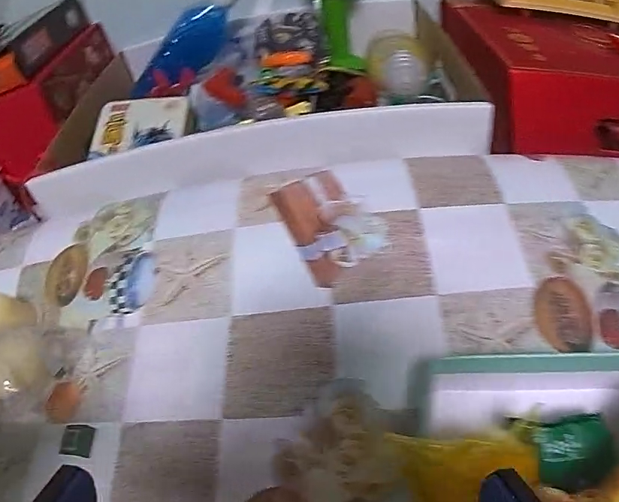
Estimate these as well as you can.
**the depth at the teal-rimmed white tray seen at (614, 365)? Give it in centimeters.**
19 cm.

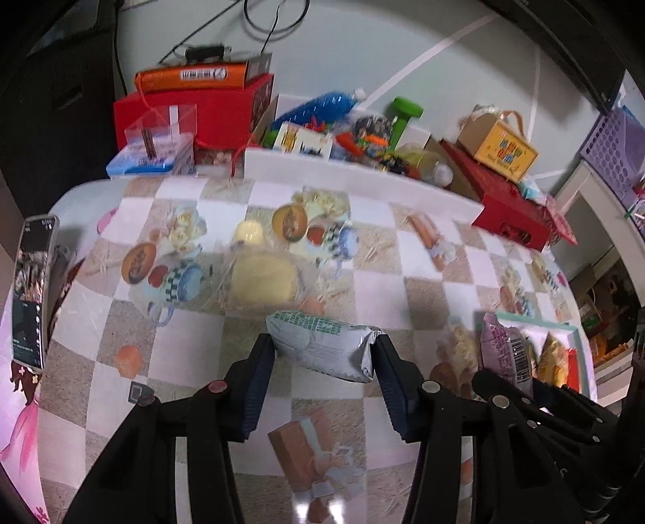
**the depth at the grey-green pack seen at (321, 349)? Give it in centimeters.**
10 cm.

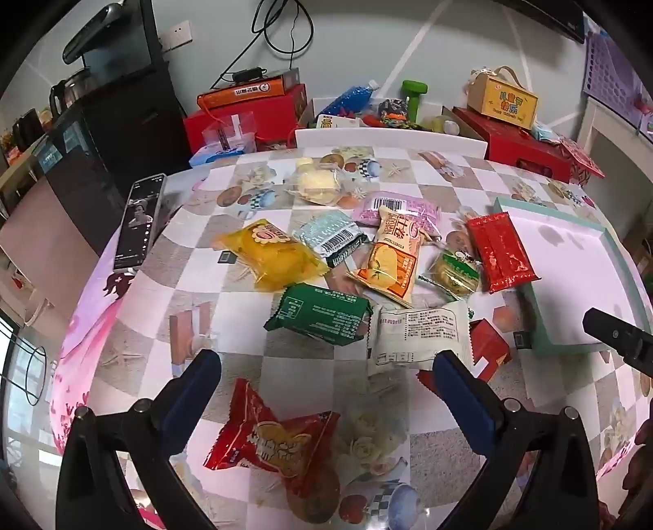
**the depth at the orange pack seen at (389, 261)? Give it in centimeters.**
22 cm.

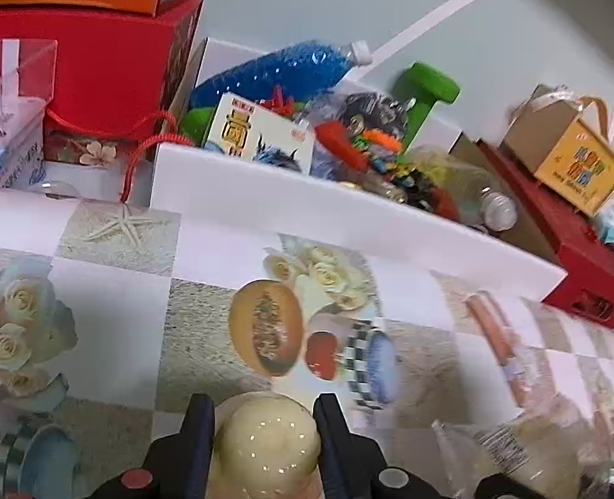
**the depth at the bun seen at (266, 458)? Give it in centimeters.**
9 cm.

